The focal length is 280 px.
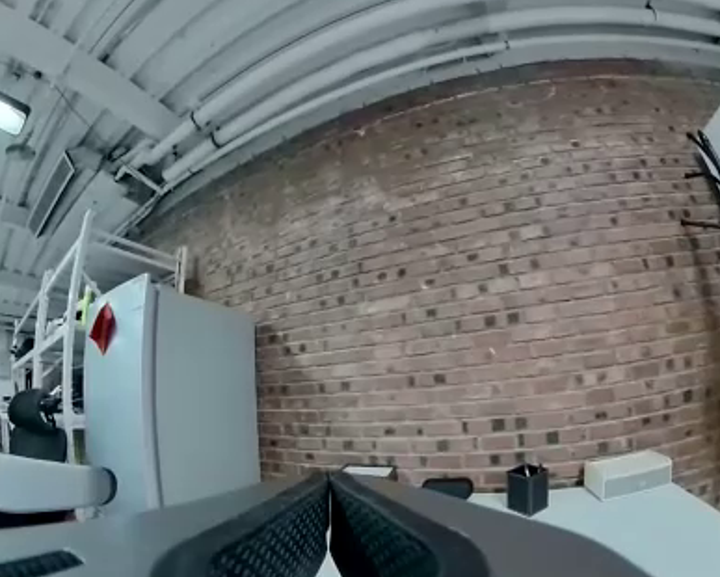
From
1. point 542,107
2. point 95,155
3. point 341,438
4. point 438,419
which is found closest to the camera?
point 438,419

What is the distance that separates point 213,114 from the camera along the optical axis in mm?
1255

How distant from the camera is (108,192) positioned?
1.557 metres

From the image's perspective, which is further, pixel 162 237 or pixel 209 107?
pixel 162 237

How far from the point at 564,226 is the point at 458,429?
0.829 meters

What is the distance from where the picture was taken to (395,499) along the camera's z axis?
8.2 cm

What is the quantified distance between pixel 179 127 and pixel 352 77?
93.7 cm

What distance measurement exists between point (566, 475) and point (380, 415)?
2.265 feet

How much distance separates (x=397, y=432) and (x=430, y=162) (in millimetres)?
1112

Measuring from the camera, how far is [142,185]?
1689 millimetres

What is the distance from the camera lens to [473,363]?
922 millimetres

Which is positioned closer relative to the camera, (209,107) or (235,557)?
(235,557)

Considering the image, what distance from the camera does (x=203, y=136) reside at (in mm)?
1477

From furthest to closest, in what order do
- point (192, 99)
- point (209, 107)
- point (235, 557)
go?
point (192, 99), point (209, 107), point (235, 557)

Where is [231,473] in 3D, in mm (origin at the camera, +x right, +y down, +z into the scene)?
(-477, 688, 842)

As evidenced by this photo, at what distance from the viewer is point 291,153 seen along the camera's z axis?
4.985 ft

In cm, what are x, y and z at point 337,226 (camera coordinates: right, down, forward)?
(-9.7, -28.2, 126.6)

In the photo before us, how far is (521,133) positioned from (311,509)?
1456 millimetres

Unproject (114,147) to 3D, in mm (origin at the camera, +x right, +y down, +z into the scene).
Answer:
(-1741, -1114, 1557)

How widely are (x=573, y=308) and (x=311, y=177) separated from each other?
1.275m

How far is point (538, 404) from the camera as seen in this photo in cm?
81.1

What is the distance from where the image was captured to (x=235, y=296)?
4.498ft

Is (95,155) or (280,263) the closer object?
(280,263)
